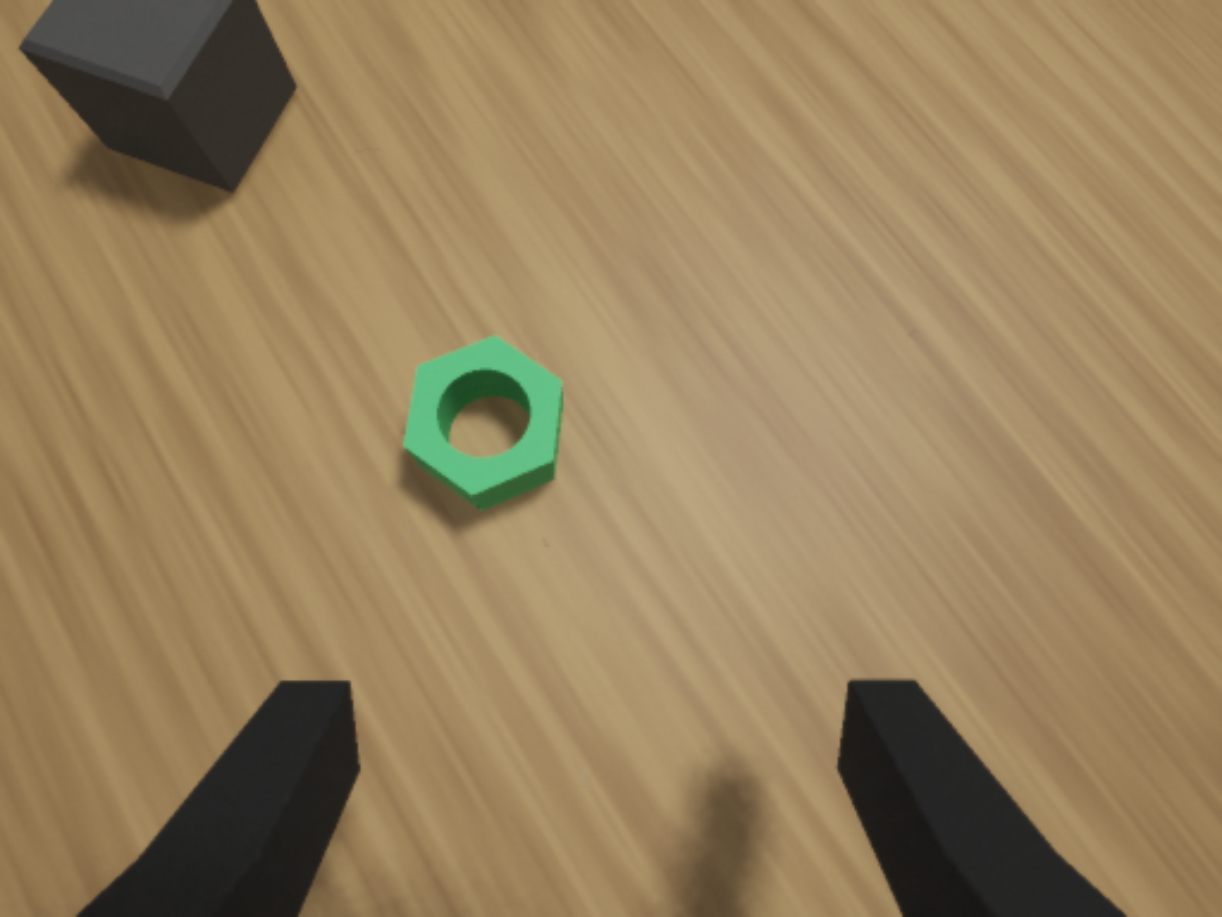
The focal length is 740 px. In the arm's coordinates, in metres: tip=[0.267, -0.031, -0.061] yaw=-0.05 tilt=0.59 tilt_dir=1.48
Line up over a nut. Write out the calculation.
Nut: at (466, 385)
Going straight down, the gripper lands at: (593, 710)
Error right in the picture ≈ -0.024 m
Error up in the picture ≈ 0.057 m
Picture right, in the arm's axes = (cos(yaw), sin(yaw)) = (cos(-0.05), sin(-0.05)) = (0.999, -0.050)
Picture up, in the arm's axes = (-sin(yaw), cos(yaw)) = (0.050, 0.999)
Move = error right × picture right + error up × picture up = -0.024 × (0.999, -0.050) + 0.057 × (0.050, 0.999) = (-0.021, 0.058) m
Target = tip + move = (0.267, -0.031) + (-0.021, 0.058) = (0.246, 0.027) m
Length of the move = √((-0.021)² + 0.058²) = 0.062 m
Lined up before moving (within 0.02 m)? 0.062 ≥ 0.02, so no
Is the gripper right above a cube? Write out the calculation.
Cube: at (168, 79)
Going straight down, the gripper lands at: (593, 710)
Error right in the picture ≈ -0.074 m
Error up in the picture ≈ 0.104 m
Picture right, in the arm's axes = (cos(yaw), sin(yaw)) = (cos(-0.05), sin(-0.05)) = (0.999, -0.050)
Picture up, in the arm's axes = (-sin(yaw), cos(yaw)) = (0.050, 0.999)
Move = error right × picture right + error up × picture up = -0.074 × (0.999, -0.050) + 0.104 × (0.050, 0.999) = (-0.069, 0.108) m
Target = tip + move = (0.267, -0.031) + (-0.069, 0.108) = (0.198, 0.077) m
Length of the move = √((-0.069)² + 0.108²) = 0.128 m
Lined up (within 0.02 m)? 0.128 ≥ 0.02, so no
